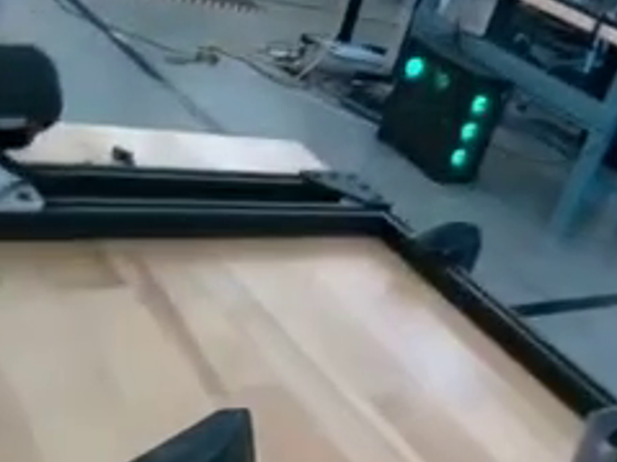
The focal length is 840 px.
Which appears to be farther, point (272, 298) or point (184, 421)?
point (272, 298)

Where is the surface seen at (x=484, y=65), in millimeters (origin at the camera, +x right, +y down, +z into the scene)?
(743, -689, 3521)

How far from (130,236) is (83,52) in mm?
3209

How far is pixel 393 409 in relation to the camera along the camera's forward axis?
0.489m

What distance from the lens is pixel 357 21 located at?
15.561 feet

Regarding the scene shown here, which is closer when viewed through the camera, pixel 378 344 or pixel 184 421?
pixel 184 421

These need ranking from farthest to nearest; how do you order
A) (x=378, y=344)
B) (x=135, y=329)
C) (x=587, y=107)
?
(x=587, y=107), (x=378, y=344), (x=135, y=329)

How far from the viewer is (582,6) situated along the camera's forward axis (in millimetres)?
3247

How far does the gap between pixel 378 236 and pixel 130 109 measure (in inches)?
103.68

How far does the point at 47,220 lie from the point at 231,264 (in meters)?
0.122

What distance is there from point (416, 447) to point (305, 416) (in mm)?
65

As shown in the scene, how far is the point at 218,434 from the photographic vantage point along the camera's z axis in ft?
0.313

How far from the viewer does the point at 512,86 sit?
11.452ft

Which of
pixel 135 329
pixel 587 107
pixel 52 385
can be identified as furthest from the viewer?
pixel 587 107

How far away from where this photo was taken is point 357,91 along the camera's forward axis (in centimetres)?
423.7

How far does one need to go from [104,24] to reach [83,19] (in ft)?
0.294

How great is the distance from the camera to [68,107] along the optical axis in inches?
119.24

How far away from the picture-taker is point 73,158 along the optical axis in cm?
67.7

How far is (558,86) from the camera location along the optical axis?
3.388 meters

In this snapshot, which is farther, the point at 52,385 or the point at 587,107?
the point at 587,107

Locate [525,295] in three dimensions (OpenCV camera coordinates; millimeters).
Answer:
(736, 218, 2765)

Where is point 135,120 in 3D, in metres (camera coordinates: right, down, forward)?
(-0.611, -0.392, 3.149)

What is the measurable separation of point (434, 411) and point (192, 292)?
0.568 ft
